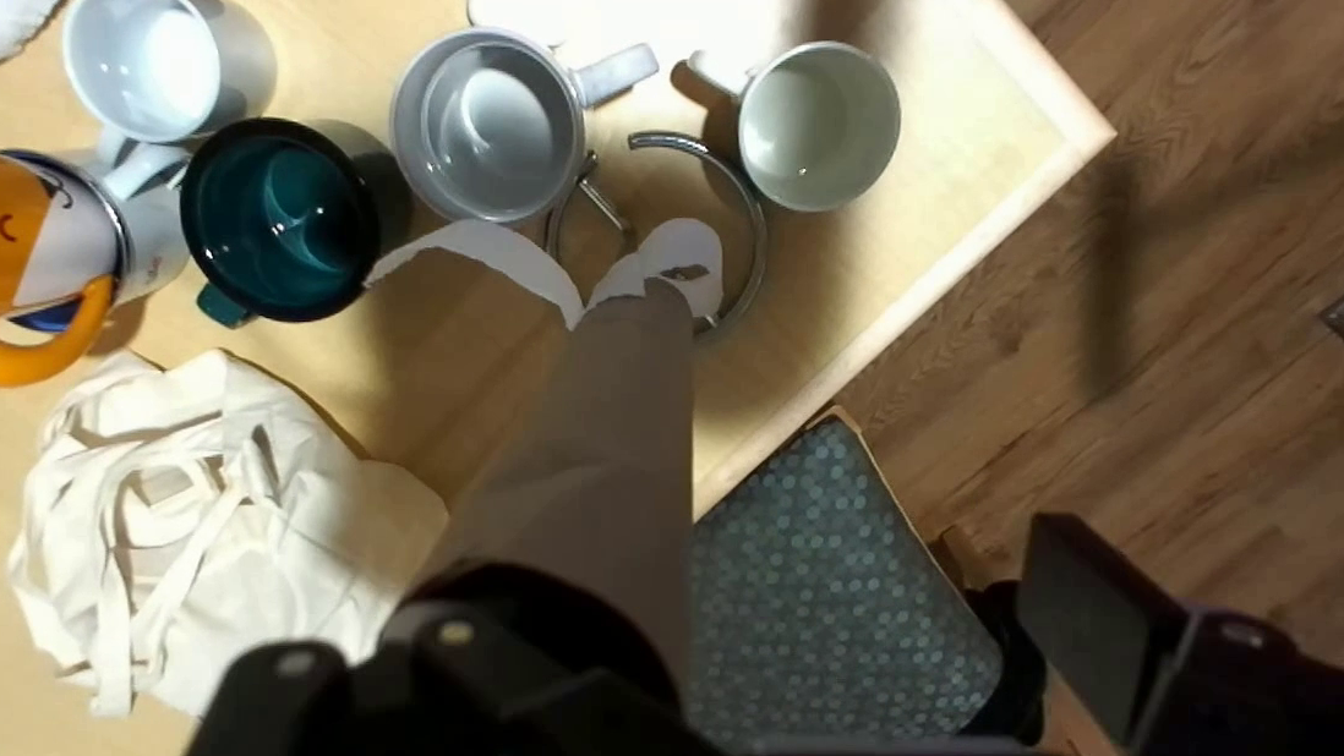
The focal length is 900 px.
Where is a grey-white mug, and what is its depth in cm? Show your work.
Location: (820, 126)
Edges: (739, 144), (882, 67)
Size in the image = sqrt((882 - 739)^2 + (144 - 67)^2) = 162 px
Actual size ≈ 7.9 cm
Depth = focal length * actual size / size in the image = 900 * 7.9 / 162 = 43.9 cm
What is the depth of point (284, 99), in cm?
51.6
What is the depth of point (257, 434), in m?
0.53
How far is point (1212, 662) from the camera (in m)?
0.11
